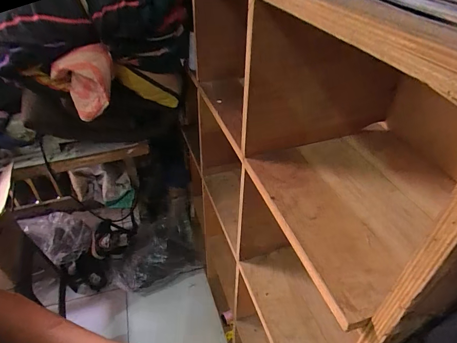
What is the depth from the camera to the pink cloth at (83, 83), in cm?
72.8
